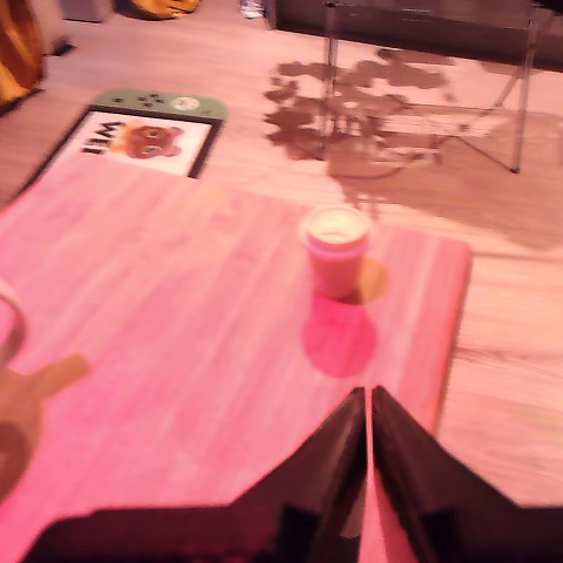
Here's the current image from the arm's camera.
Can I get the width of the cup near [336, 231]? Tell me briefly.
roughly 2.8 cm
How far does the camera sit from the cup near [336, 231]? Tell me briefly.
I'd estimate 25.0 cm.
